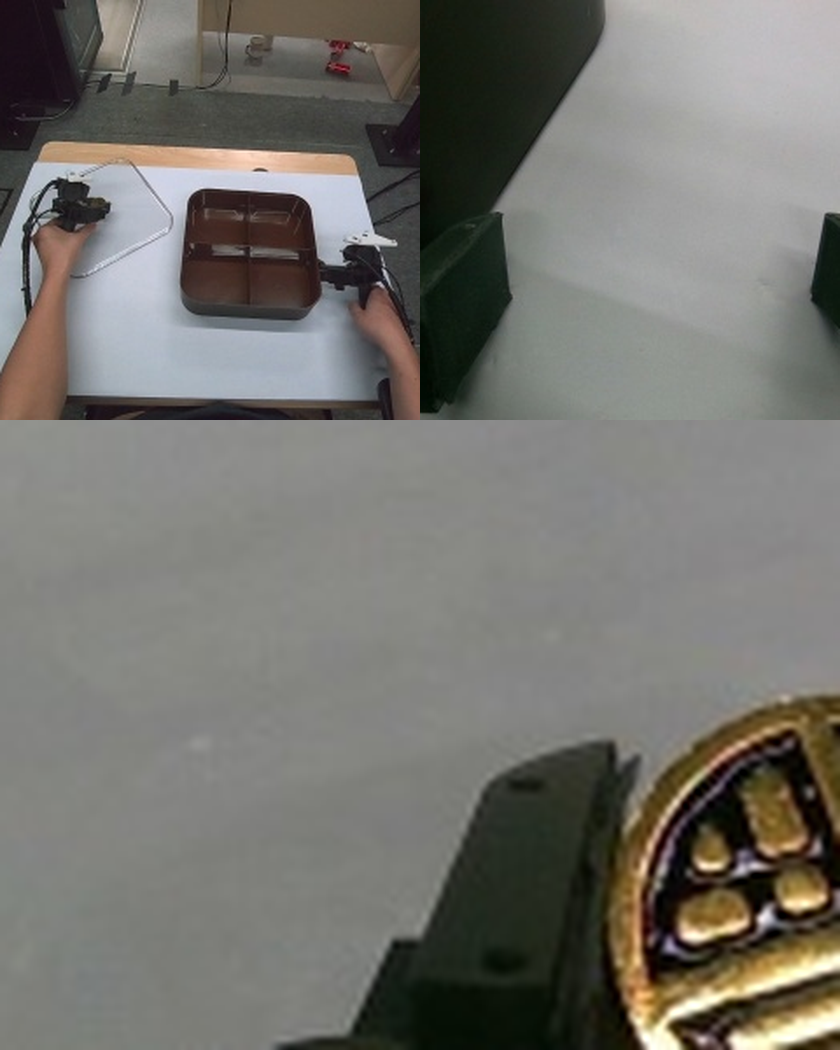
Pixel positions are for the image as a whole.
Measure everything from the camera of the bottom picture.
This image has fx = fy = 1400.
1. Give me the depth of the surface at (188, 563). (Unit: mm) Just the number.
152
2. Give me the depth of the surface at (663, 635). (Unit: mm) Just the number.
139
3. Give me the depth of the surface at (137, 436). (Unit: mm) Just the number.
161
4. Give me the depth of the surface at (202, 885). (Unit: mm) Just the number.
134
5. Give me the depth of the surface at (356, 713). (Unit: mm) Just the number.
141
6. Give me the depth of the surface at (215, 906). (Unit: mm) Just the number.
133
